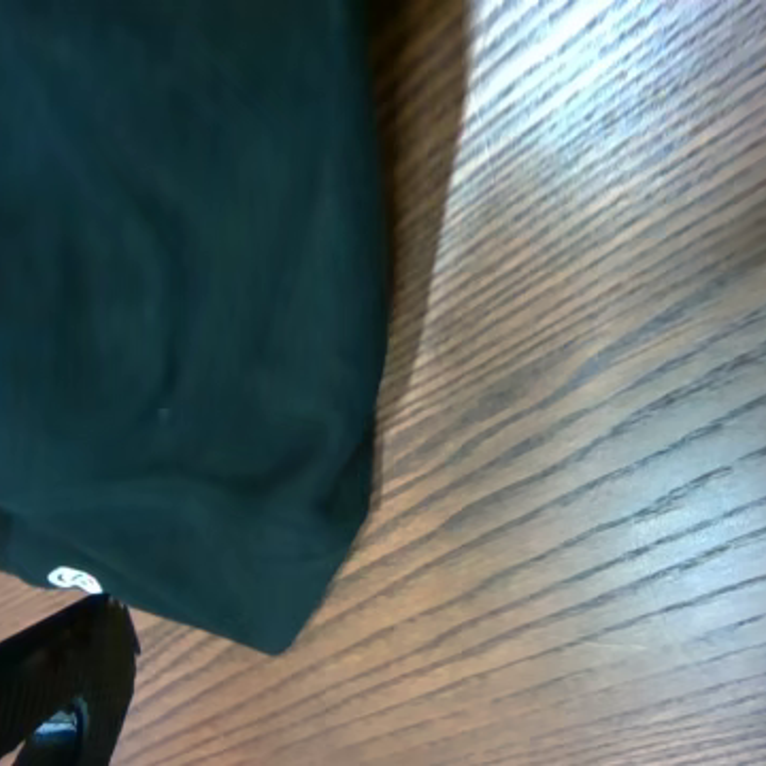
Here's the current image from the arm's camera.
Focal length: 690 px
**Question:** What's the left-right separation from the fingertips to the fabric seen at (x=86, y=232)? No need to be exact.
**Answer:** left: 9 cm

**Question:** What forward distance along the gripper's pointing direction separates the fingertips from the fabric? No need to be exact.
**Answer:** about 10 cm

